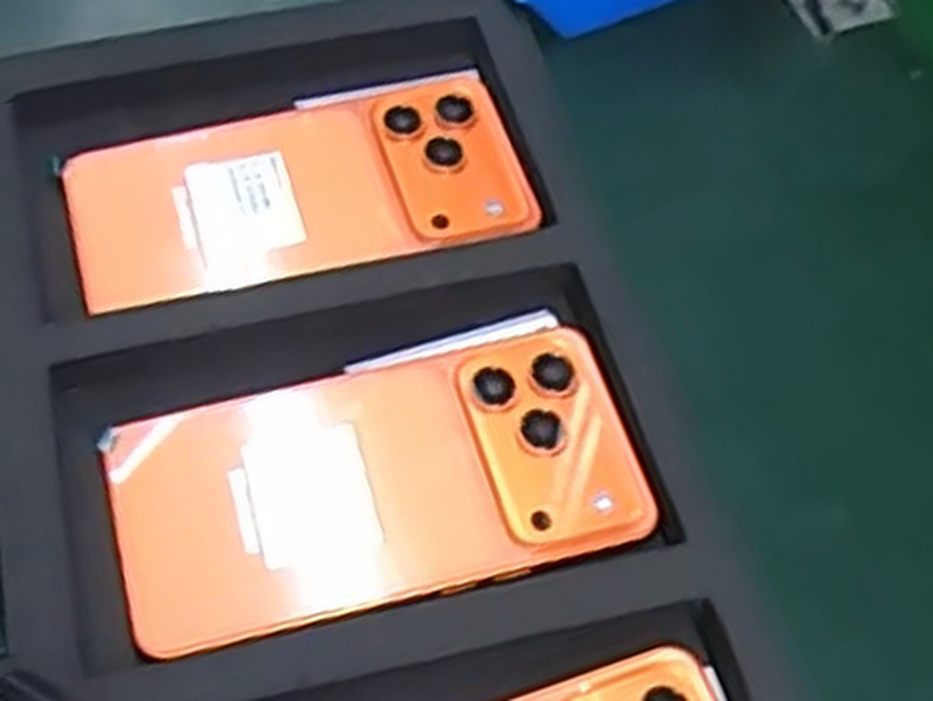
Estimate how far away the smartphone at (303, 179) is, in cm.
47.3
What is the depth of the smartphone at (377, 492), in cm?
41.5
